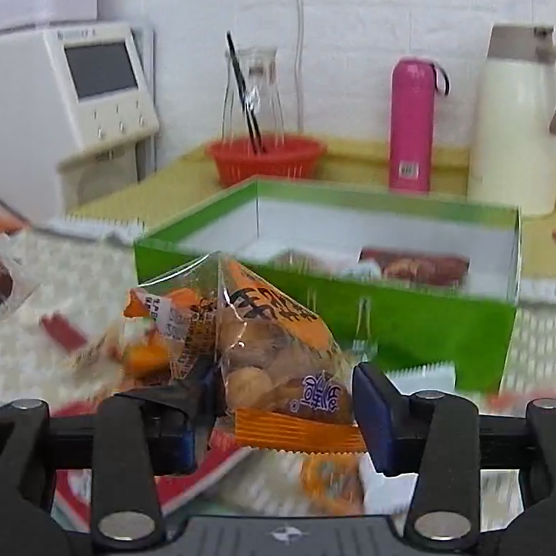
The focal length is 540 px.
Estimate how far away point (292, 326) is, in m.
0.147
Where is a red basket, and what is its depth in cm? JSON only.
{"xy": [293, 157], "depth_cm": 74.0}
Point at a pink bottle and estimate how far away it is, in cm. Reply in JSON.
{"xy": [414, 76], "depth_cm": 73.0}
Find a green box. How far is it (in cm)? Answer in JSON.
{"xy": [257, 219], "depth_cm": 58.8}
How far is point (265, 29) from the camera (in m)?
0.863
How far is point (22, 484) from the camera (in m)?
0.060
